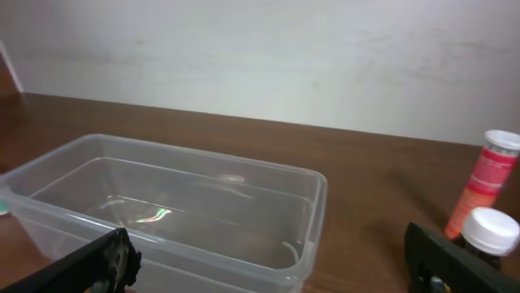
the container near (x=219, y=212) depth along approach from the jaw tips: 20.3 cm
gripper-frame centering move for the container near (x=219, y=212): 5.1 cm left and 15.0 cm down
